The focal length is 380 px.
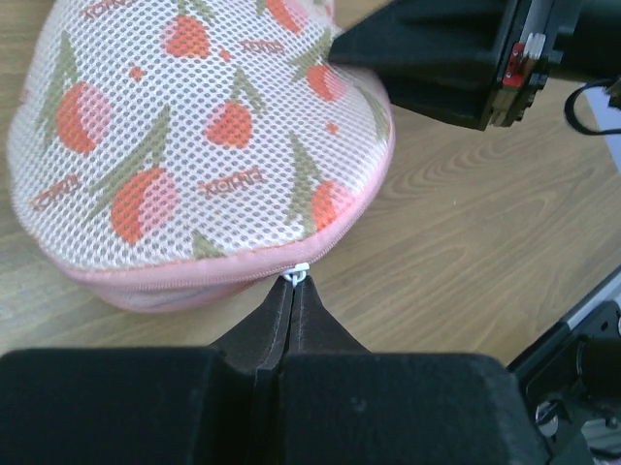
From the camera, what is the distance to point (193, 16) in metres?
0.154

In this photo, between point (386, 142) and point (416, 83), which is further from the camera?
point (416, 83)

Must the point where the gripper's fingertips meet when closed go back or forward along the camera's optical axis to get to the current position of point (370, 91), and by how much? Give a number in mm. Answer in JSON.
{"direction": "forward", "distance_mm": 33}

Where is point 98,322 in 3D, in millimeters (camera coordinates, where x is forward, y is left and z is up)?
(207, 118, -47)

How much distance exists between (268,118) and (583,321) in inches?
16.70

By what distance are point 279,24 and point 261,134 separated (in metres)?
0.066

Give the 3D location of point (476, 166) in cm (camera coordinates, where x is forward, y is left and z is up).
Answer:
(38.2, -16.5, 7.2)

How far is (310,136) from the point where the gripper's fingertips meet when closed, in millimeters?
60

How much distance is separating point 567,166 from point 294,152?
45.2 cm

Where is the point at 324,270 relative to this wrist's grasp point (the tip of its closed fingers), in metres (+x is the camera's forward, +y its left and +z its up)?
(0.129, -0.015, -0.006)

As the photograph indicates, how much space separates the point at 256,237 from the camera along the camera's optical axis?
12.5 cm

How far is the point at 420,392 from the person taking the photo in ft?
0.104

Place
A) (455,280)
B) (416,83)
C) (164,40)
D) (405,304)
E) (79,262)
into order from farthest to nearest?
(455,280), (405,304), (416,83), (164,40), (79,262)

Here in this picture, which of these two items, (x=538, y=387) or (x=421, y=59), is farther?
(x=538, y=387)

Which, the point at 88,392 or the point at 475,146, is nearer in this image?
the point at 88,392

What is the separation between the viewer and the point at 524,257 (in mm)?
386

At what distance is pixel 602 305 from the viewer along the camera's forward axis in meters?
0.427

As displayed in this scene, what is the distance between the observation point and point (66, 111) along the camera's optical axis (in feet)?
0.457

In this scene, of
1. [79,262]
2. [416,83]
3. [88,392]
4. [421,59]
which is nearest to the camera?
[88,392]

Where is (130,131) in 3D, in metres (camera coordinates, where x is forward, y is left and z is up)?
(0.137, 0.066, 0.039)

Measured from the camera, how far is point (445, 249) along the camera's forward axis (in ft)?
1.108

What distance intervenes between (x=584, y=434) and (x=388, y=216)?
0.954 feet

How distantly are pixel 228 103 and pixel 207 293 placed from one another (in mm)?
73

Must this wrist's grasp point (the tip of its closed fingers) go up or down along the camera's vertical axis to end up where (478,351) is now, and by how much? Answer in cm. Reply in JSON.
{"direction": "down", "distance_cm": 8.1}

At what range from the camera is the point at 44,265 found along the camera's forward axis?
7.93 inches

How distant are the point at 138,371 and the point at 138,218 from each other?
0.345 ft

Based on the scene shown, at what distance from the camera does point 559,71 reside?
0.176m
